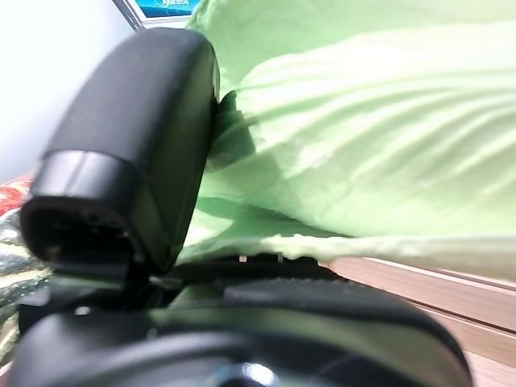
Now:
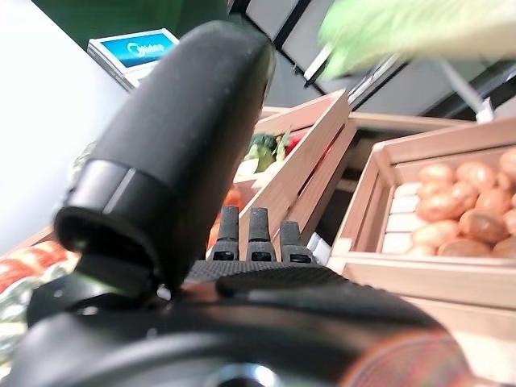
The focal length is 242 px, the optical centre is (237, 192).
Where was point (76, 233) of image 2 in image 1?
on the gripper
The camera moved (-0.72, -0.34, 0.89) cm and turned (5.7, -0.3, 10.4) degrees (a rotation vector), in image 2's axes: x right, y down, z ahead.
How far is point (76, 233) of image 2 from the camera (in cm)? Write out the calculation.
Same point in image 1: it moves with the camera, so can't triangulate
Estimated depth ≈ 5.4 cm
